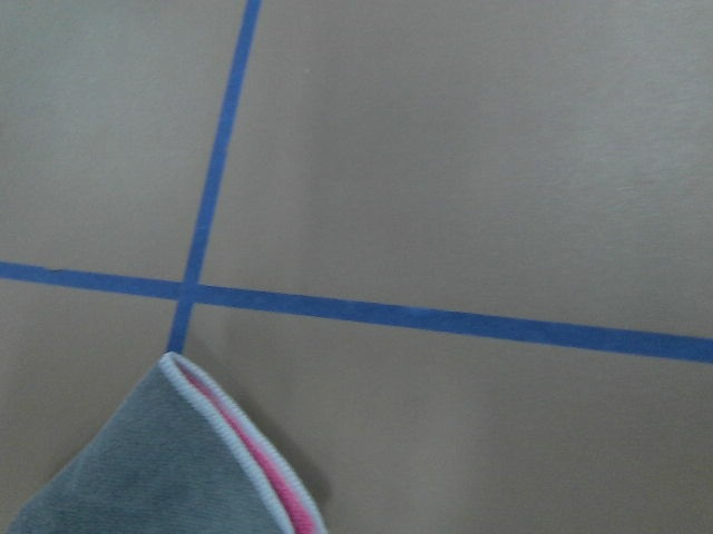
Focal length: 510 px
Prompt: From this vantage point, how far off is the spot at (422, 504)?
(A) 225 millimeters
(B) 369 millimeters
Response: A

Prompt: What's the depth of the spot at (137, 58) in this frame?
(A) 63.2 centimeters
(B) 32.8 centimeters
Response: B

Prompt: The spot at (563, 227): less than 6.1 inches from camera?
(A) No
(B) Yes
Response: A

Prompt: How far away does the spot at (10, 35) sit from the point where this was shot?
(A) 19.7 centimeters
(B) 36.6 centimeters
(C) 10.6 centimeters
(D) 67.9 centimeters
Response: B

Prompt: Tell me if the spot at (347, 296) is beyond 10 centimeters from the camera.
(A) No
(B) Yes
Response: B

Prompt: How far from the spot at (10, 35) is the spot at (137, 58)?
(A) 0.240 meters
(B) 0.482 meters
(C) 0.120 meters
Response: C

